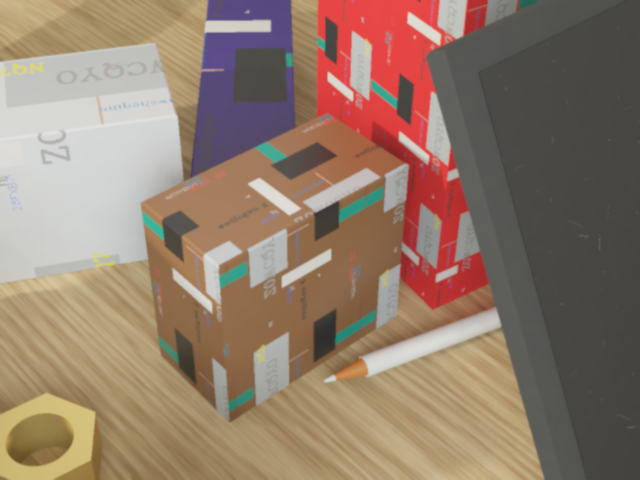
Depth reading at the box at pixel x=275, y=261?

Maybe 37.4 cm.

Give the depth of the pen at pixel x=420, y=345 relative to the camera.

Close to 43.2 cm.

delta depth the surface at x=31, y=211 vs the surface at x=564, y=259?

15.5 cm, approximately.

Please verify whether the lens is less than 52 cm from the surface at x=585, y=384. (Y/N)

Y

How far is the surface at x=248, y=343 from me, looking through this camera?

Somewhere near 38.9 cm.

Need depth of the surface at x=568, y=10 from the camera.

Roughly 28.6 cm.

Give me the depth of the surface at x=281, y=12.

About 58.5 cm.

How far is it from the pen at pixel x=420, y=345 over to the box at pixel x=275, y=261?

8.9 cm

